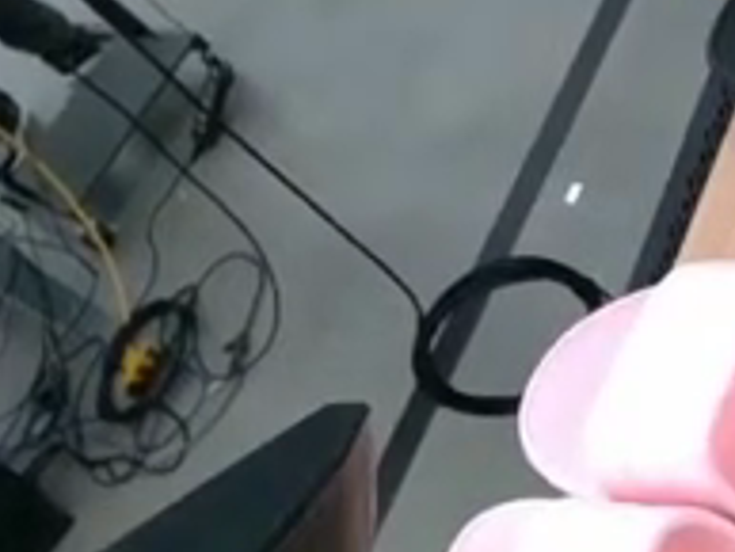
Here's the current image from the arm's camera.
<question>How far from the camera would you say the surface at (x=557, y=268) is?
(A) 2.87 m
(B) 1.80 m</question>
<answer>(B)</answer>
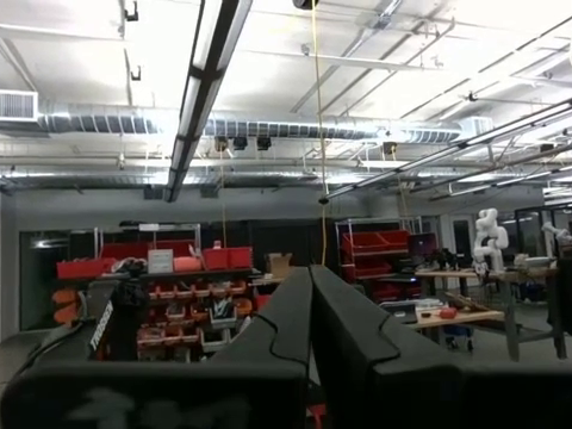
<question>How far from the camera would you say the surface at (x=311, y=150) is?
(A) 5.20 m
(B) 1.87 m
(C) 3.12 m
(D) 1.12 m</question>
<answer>(A)</answer>
